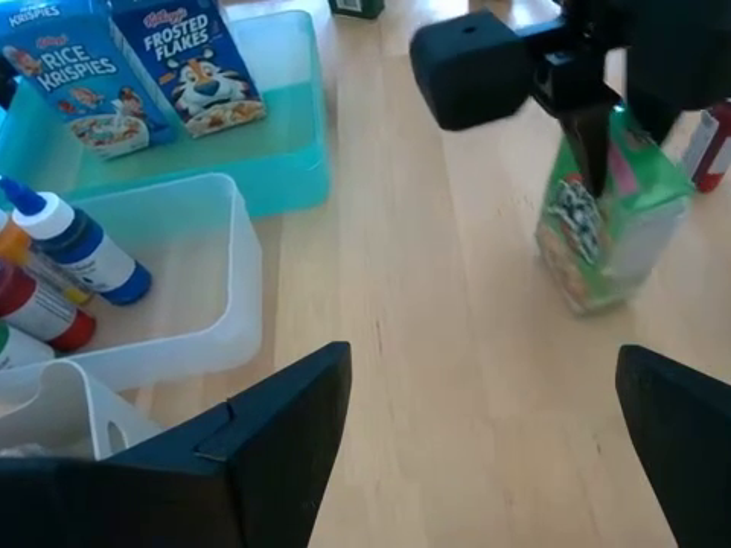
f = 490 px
Would a small rightward shift of the gripper, as seen by the wrist camera, take it away from or toward the white cap at <44, 226>? away from
Would someone who claims the blue bottle at <72, 241> lies left of the image centre be mistaken? no
If the blue bottle at <72, 241> were shoved to the right across the picture, would it head toward the middle or the edge? the middle
Which edge of the white cap at <44, 226>, right or left as the camera sees it, should a person grab to hold it at the end nearest the gripper? right
